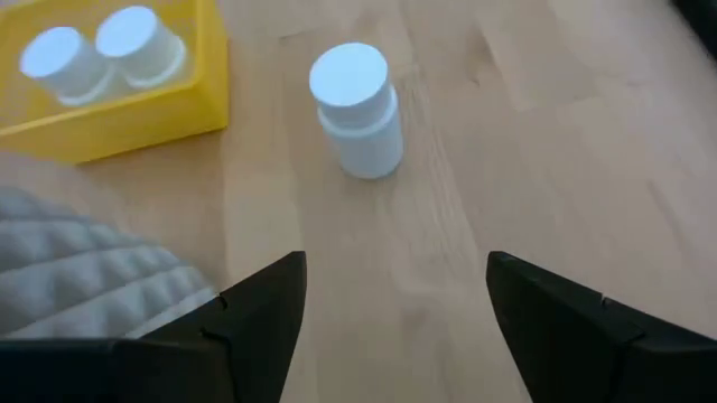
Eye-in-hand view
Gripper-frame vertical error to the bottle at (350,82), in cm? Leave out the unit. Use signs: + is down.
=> -5.0
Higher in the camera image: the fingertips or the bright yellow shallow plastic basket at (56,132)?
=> the bright yellow shallow plastic basket at (56,132)
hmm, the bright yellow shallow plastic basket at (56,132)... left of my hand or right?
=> left
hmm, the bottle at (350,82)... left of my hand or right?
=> left
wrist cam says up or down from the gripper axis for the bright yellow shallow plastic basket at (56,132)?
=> up
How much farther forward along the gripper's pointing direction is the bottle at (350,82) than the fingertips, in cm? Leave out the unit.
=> 7.5
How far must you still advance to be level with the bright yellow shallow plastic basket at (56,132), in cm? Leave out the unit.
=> 12.0
